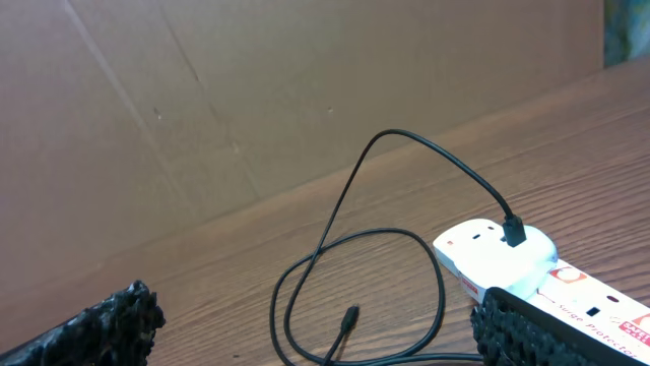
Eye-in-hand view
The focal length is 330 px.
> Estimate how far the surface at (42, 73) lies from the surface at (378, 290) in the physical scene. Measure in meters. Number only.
0.658
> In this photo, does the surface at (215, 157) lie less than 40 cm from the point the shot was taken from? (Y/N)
N.
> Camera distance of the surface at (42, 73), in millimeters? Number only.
564
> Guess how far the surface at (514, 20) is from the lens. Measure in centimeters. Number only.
53.1
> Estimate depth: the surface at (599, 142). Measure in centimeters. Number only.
40.1
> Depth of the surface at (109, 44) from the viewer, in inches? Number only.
21.5
